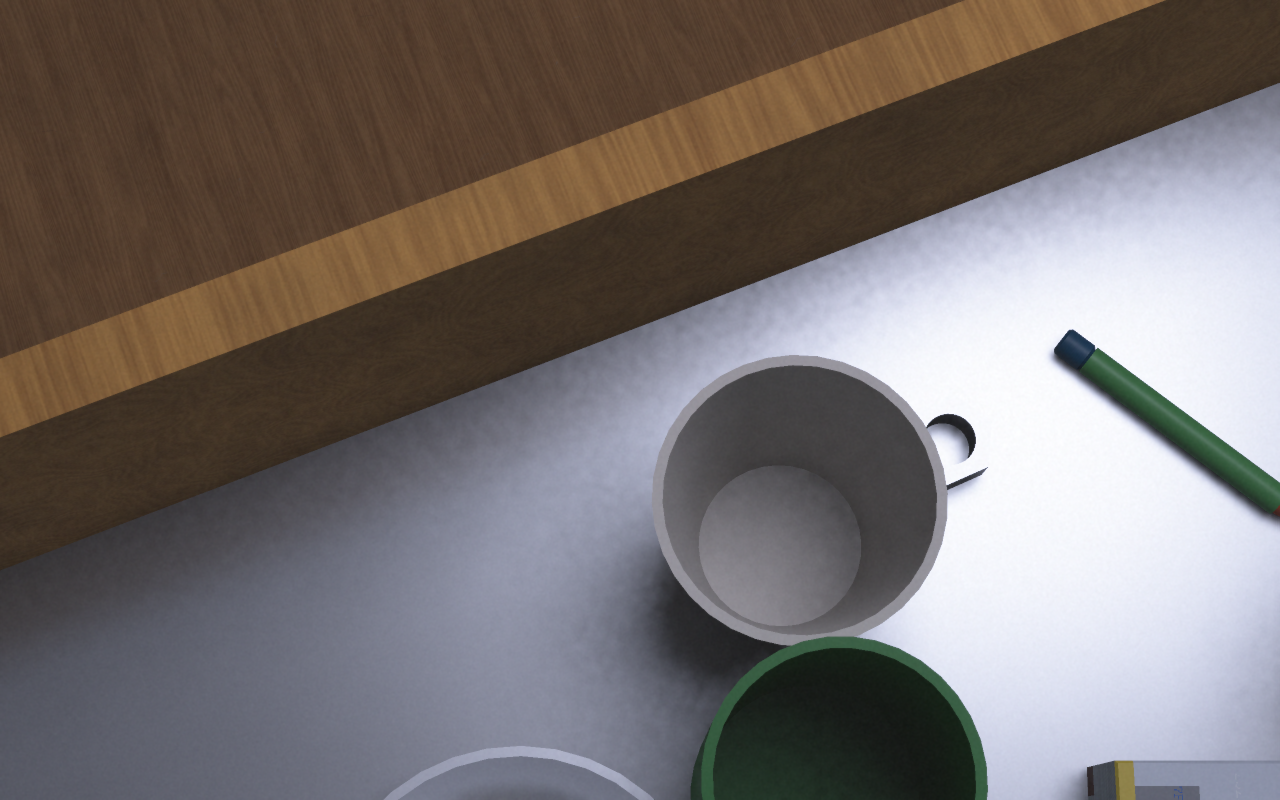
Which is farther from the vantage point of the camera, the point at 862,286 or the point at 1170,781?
the point at 862,286

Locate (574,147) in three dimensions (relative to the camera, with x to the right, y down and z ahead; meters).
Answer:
(-0.017, -0.067, 0.523)

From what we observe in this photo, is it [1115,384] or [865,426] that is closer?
[865,426]

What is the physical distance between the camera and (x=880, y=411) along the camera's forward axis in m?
0.56

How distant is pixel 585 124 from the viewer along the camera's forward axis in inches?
62.50

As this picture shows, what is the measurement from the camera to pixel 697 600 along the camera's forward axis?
53.7 cm

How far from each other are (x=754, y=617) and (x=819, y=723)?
0.04 meters

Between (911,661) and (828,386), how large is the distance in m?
0.09

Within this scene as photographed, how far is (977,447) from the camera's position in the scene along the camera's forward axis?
61.9 cm

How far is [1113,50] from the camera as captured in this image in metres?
0.56

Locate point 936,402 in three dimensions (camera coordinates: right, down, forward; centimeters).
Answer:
(9.4, 0.1, 62.2)

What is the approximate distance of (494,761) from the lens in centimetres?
58.6

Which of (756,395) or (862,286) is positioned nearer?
(756,395)

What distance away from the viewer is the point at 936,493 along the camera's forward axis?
1.787 feet

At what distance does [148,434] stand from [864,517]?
219mm

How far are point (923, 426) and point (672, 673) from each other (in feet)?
0.41

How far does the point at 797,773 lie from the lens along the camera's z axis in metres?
0.60

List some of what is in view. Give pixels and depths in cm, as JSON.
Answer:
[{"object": "cup", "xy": [799, 500], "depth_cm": 62.4}]
